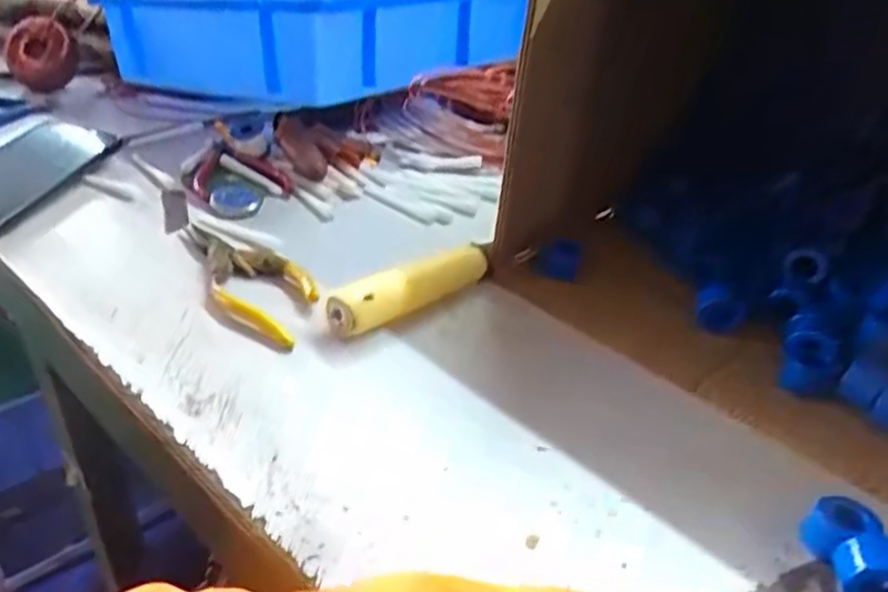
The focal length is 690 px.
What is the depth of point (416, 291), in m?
0.418
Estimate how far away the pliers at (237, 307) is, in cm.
44.9
